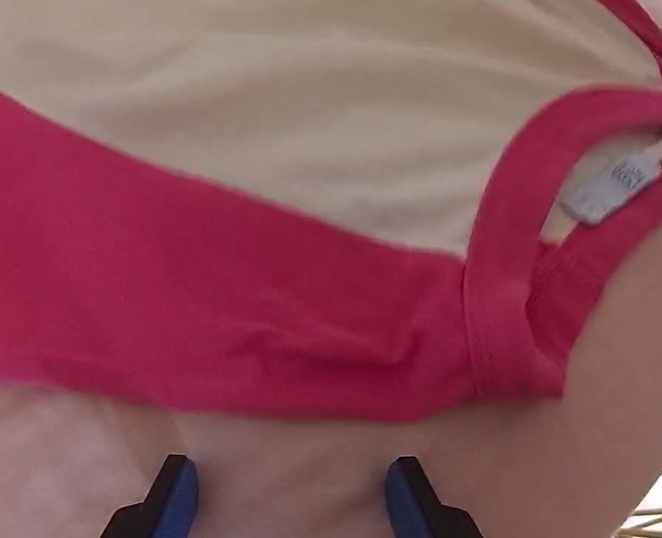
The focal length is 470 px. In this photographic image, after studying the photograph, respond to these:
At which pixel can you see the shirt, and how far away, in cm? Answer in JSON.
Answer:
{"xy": [162, 146], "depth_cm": 15.5}

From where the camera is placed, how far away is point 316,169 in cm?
15.2

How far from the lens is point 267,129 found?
0.518 ft

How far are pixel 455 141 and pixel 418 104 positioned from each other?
0.81 inches

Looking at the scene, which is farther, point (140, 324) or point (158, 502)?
point (140, 324)

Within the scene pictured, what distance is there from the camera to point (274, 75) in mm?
163

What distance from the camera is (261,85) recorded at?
0.162m

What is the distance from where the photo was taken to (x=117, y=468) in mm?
114

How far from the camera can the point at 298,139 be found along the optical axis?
0.157 metres

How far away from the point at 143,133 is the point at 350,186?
3.06 inches

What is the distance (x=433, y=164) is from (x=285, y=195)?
0.171 ft

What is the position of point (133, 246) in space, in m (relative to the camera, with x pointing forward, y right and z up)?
(0.133, -0.060, 0.008)

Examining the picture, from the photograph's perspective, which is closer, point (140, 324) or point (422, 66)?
point (140, 324)

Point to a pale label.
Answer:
[611,185]

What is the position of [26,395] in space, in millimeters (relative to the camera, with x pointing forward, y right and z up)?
(120, -96, -37)

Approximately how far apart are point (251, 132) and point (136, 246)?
0.186ft

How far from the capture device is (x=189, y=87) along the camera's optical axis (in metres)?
0.160

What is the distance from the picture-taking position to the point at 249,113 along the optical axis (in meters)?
0.160
